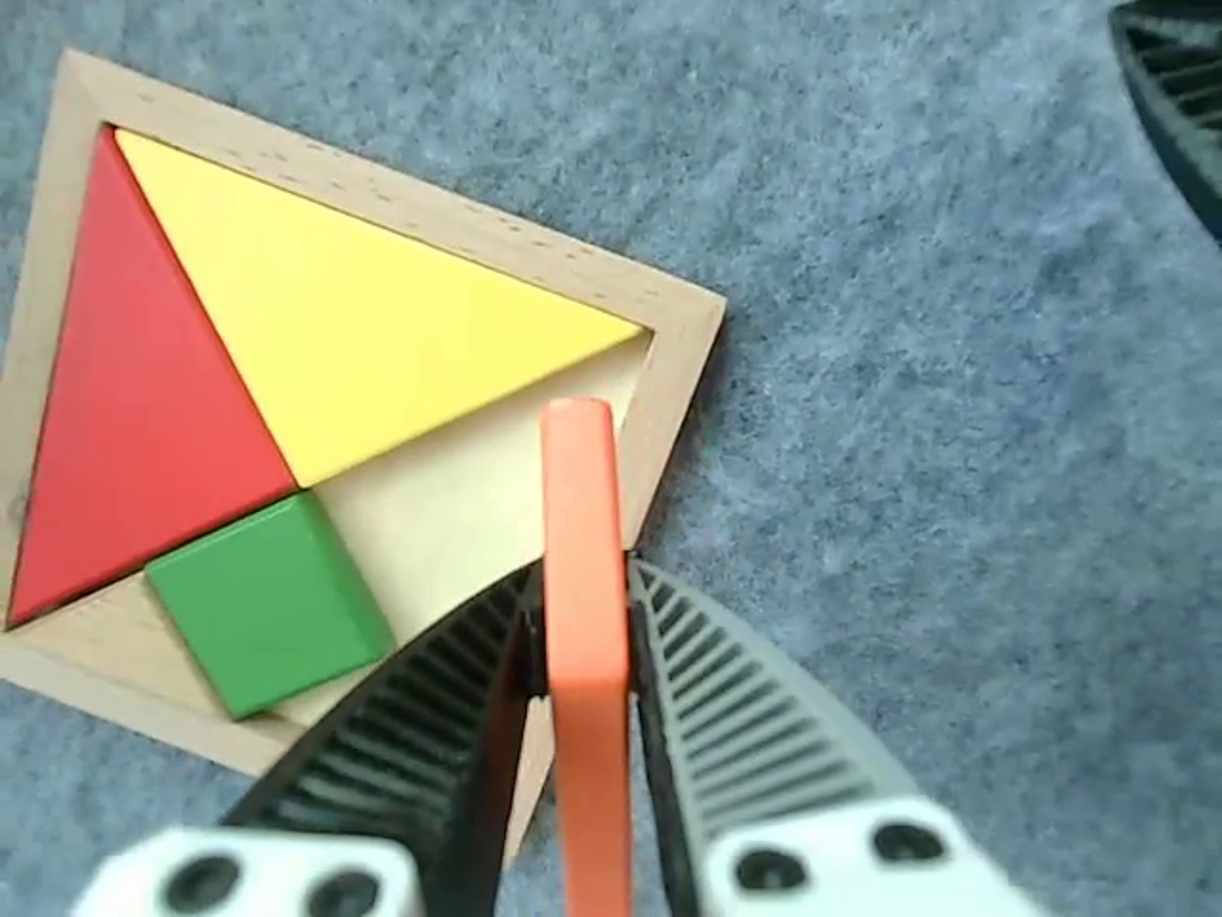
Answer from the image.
Q1. I'm wondering how far the red triangle located at (132, 402) is from the square wooden tray located at (684, 363).
A: 48 cm B: 10 cm C: 22 cm
A1. B

Q2. distance camera the red triangle located at (132, 402)
A: 9 cm B: 28 cm C: 16 cm
A2. C

Q3. What's the straight distance from the yellow triangle located at (363, 316) over to the green square located at (268, 597)?
A: 3 cm B: 6 cm
A3. B

Q4. Across, is the green square bigger than 2 cm?
A: No B: Yes
A4. B

Q5. Say the depth of the yellow triangle located at (363, 316).
A: 25 cm B: 40 cm C: 15 cm D: 9 cm
A5. C

